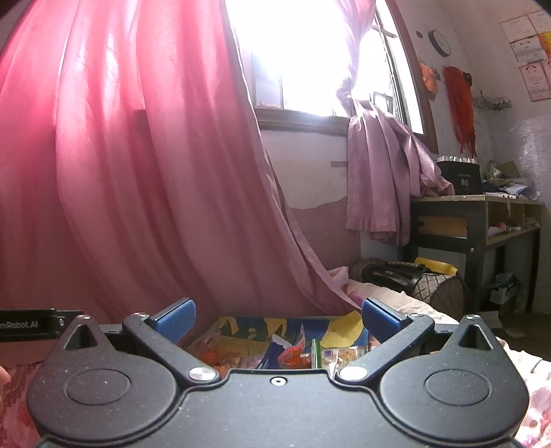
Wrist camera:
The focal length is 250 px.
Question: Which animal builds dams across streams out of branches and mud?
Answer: Beavers build dams out of branches and mud.

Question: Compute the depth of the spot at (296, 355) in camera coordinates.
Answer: approximately 379 millimetres

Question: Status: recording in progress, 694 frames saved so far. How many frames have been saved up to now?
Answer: 694 frames have been saved so far.

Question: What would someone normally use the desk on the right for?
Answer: It is normally used for working or studying at, and for keeping things on.

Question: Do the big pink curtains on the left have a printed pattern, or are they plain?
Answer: They look plain, with long folds running down the fabric.

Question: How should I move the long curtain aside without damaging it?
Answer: Hold the fabric gently and slide it sideways along its top, rather than yanking it downwards.

